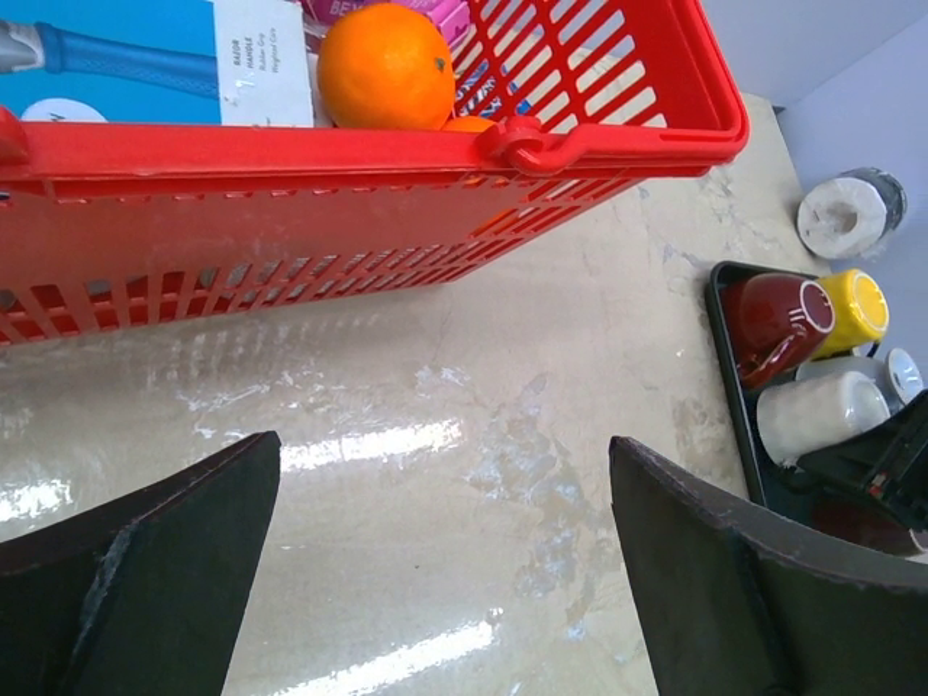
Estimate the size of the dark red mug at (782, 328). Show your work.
Real span: about 10.2 cm
Edges: (769, 273), (792, 368)
Apparent span = sqrt((792 - 769)^2 + (368 - 273)^2) = 98 px
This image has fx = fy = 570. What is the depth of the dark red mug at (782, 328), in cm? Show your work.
Distance from the camera = focal length * real span / apparent span = 570 * 10.2 / 98 = 59.3 cm
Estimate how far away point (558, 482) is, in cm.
45.2
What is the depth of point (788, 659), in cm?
6.7
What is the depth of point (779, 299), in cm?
56.4
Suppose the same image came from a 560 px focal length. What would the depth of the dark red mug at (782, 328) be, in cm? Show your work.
Distance from the camera = focal length * real span / apparent span = 560 * 10.2 / 98 = 58.3 cm
